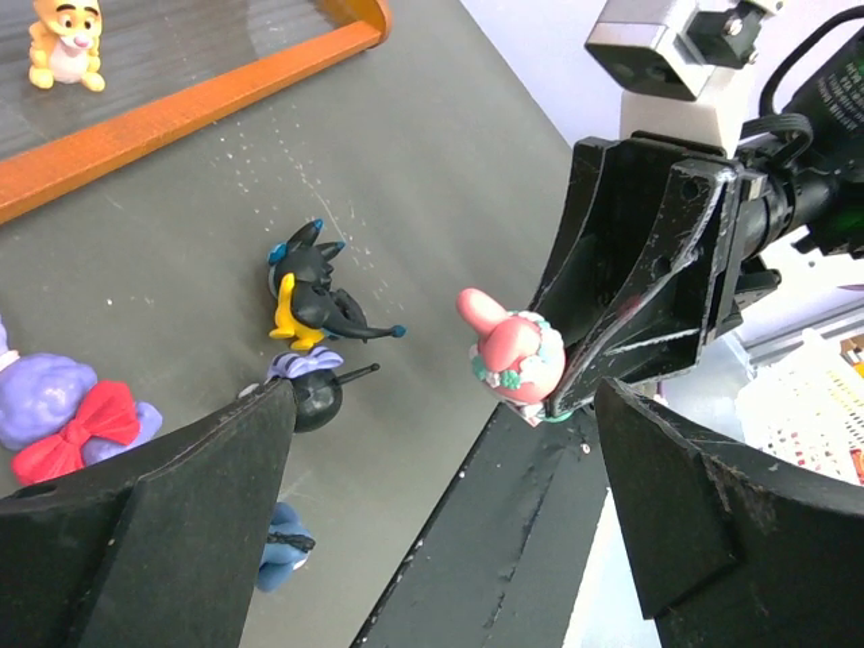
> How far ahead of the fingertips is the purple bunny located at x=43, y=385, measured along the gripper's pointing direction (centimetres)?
Something like 1.9 cm.
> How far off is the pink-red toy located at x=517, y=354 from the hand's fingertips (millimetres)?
Roughly 76 mm.
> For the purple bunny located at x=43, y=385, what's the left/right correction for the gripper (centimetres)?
Something like 14.0 cm left.
